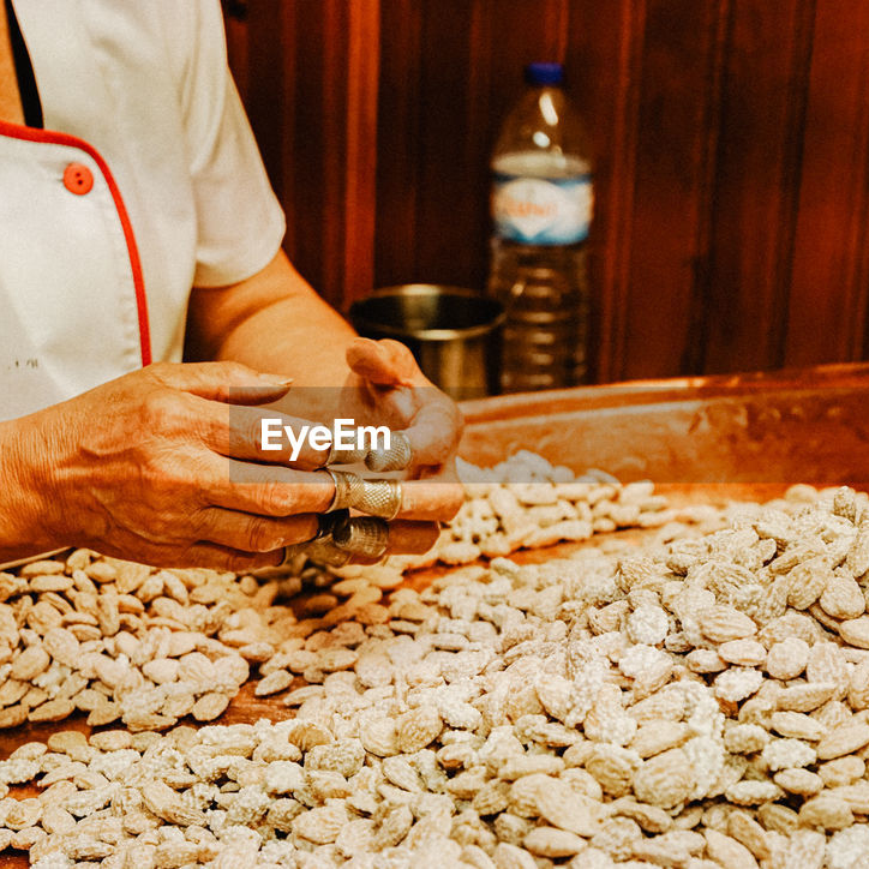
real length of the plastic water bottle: 1.0 feet
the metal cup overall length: 0.4 feet
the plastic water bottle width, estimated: 0.3 feet
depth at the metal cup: 5.1 feet
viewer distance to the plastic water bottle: 5.3 feet
